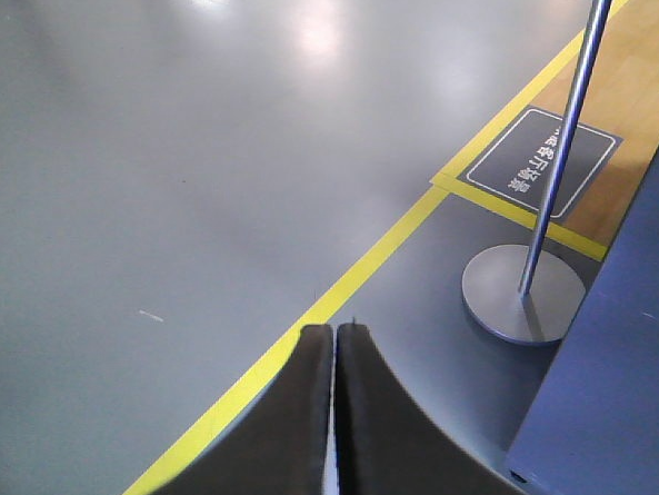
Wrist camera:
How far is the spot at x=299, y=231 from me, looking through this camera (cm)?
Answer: Approximately 144.5 centimeters.
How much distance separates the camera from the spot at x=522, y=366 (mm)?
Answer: It's roughly 1157 millimeters from the lens.
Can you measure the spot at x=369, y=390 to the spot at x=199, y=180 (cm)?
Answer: The distance is about 157.9 centimeters.
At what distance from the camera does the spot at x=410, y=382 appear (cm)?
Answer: Its depth is about 115.4 centimeters.
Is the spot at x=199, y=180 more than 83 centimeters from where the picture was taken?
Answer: yes
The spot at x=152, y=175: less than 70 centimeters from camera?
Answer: no
